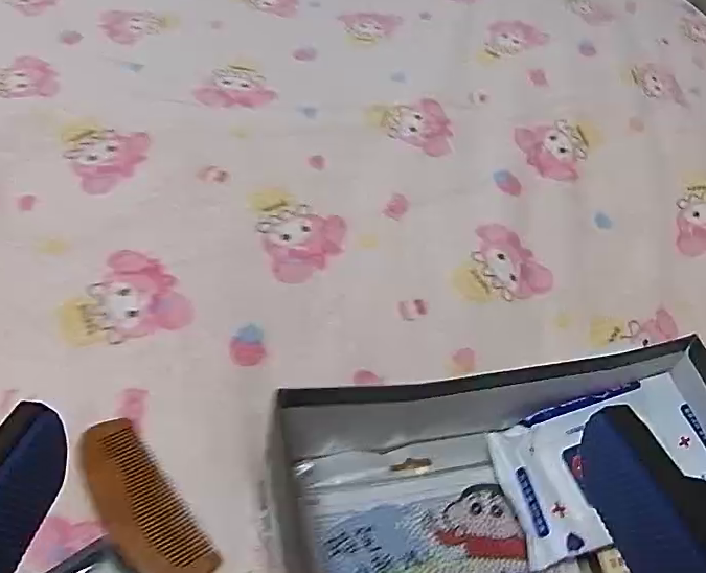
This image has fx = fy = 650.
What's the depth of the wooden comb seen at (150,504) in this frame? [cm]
Approximately 36.1 cm

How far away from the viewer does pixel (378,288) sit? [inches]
Approximately 20.3 in

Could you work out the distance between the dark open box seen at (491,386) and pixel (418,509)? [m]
Approximately 0.084 m

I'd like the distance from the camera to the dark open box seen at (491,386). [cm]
Approximately 37.1 cm

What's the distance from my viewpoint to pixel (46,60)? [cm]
Approximately 62.0 cm

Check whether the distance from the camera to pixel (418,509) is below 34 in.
Yes

